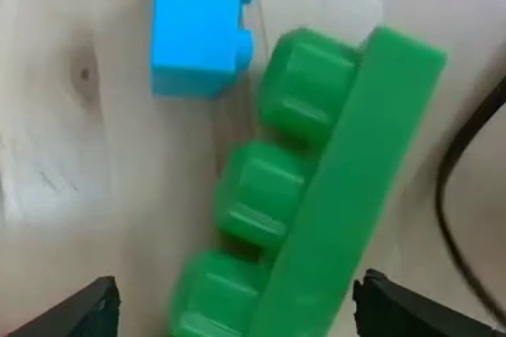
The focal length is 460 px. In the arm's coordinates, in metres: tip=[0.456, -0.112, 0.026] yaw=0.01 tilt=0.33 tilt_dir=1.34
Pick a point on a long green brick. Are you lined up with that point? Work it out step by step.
Long green brick: pixel (289, 240)
Going straight down, the gripper lands at: (245, 299)
Gap right in the image ≈ 0.010 m
Gap up in the image ≈ 0.014 m
Image right, in the arm's axes = (cos(yaw), sin(yaw)) = (cos(0.01), sin(0.01)) = (1.000, 0.010)
Image up, in the arm's axes = (-sin(yaw), cos(yaw)) = (-0.010, 1.000)
Move = gap right · image right + gap up · image up = 0.010 · (1.000, 0.010) + 0.014 · (-0.010, 1.000) = (0.010, 0.014) m
New position = tip + move = (0.456, -0.112) + (0.010, 0.014) = (0.466, -0.098) m
Length of the move = √(0.010² + 0.014²) = 0.017 m
Lined up (within 0.02 m)? 0.017 < 0.02, so yes
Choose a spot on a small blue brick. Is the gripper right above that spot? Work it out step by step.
Small blue brick: pixel (198, 37)
Going straight down, the gripper lands at: (245, 299)
Gap right in the image ≈ -0.011 m
Gap up in the image ≈ 0.060 m
Image right, in the arm's axes = (cos(yaw), sin(yaw)) = (cos(0.01), sin(0.01)) = (1.000, 0.010)
Image up, in the arm's axes = (-sin(yaw), cos(yaw)) = (-0.010, 1.000)
Move = gap right · image right + gap up · image up = -0.011 · (1.000, 0.010) + 0.060 · (-0.010, 1.000) = (-0.012, 0.060) m
New position = tip + move = (0.456, -0.112) + (-0.012, 0.060) = (0.444, -0.052) m
Length of the move = √((-0.012)² + 0.060²) = 0.061 m
Lined up (within 0.02 m)? 0.061 ≥ 0.02, so no
